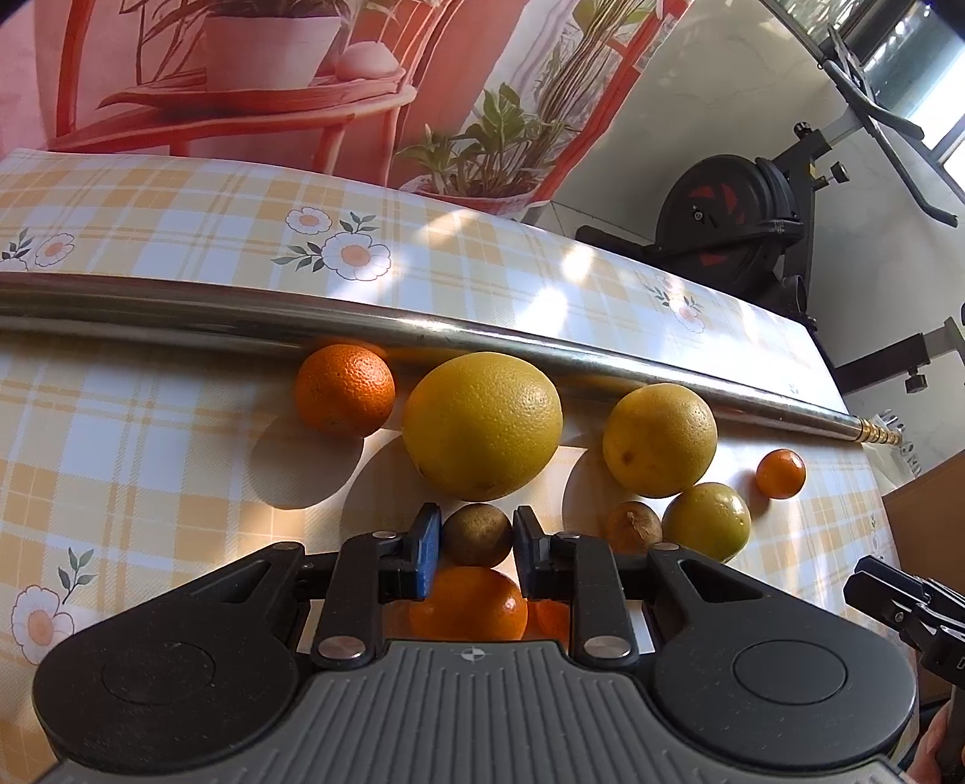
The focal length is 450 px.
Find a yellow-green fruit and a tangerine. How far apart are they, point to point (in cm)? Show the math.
Yellow-green fruit: pixel (484, 417), depth ≈ 14.8 cm
Tangerine: pixel (343, 385), depth ≈ 15.0 cm
Offset across the image ≈ 4.9 cm
Depth offset = 15.0 - 14.8 = 0.2 cm
Straight-line distance = √(offset across the image² + depth offset²) = √(4.9² + 0.2²) = 4.9 cm
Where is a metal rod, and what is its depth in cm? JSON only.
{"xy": [98, 306], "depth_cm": 13.1}
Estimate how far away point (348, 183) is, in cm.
26.9
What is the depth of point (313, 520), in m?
0.154
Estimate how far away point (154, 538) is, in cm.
12.5
